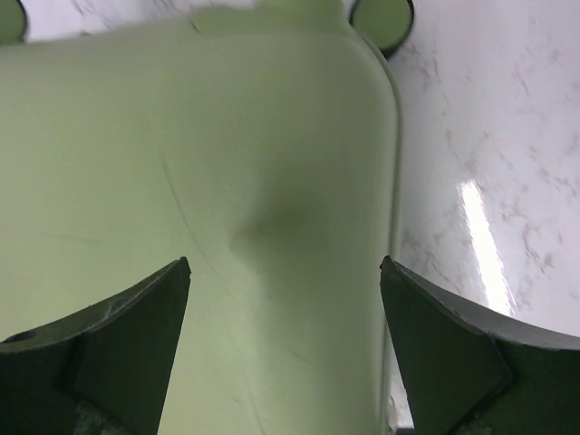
- Distance of the surface at x=51, y=56 from the lens?
- 8.9 in.
- Of the surface at x=63, y=376 and the surface at x=524, y=228, which is a longer way from the camera?
- The surface at x=524, y=228.
- camera to the surface at x=403, y=26 distance pls
- 11.4 in.
- Tell me the distance from the camera to the surface at x=91, y=317.
- 3.5 in.
- am i right that the surface at x=137, y=410 is further from camera than the surface at x=43, y=329
- Yes.
